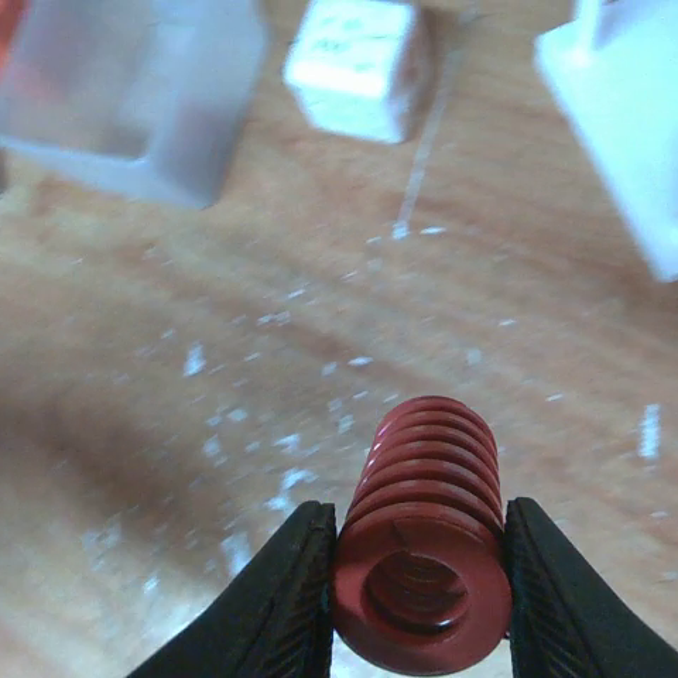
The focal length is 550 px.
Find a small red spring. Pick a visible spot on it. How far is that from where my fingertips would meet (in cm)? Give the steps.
Where the fingertips would meet: at (421, 525), depth ~ 9.6 cm
Small red spring: at (423, 593), depth ~ 9.3 cm
Forward = object depth - fingertip depth = 9.3 - 9.6 = -0.3 cm
Right of the fingertips ~ 0.0 cm
Down from the fingertips ~ 1.1 cm
Total distance = sqrt(forward**2 + right**2 + down**2) = sqrt((-0.3)**2 + 0.0**2 + 1.1**2) = 1.1 cm
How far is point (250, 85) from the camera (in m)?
0.35
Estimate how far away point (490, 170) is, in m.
0.32
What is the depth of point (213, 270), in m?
0.33
